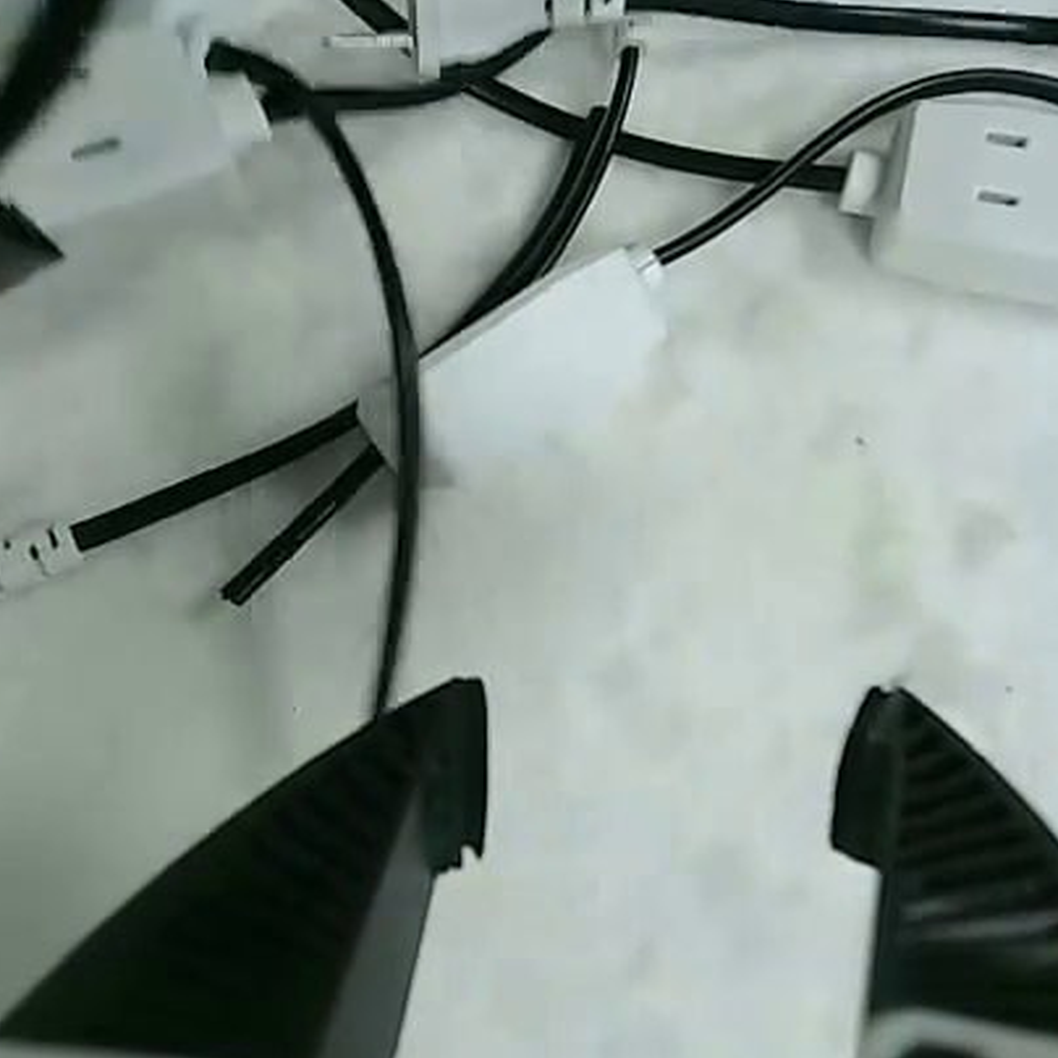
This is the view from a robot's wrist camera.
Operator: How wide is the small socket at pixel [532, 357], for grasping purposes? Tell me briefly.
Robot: About 2.4 centimetres, judging by the image.
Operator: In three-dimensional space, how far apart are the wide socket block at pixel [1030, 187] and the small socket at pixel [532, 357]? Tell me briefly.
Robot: Just about 9.4 centimetres.
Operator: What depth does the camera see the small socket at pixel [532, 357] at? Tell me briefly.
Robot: Roughly 19.0 centimetres from the viewpoint.
